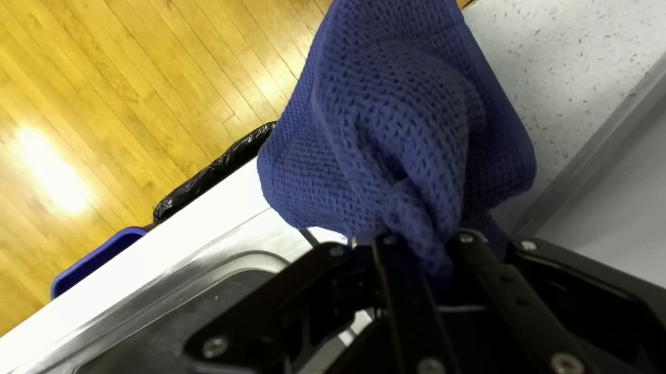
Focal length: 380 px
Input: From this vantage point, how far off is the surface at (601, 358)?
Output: Around 0.076 m.
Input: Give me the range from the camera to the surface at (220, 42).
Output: Its depth is about 1.139 m.
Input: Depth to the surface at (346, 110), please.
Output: 0.145 m.
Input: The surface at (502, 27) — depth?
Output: Depth: 0.261 m.
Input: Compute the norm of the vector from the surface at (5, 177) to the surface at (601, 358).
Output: I'd say 1.861 m.
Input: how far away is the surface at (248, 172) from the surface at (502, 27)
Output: About 0.225 m.
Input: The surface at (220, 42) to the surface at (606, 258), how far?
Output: It comes to 1.117 m.
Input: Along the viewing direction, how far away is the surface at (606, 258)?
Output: Somewhere near 0.304 m.
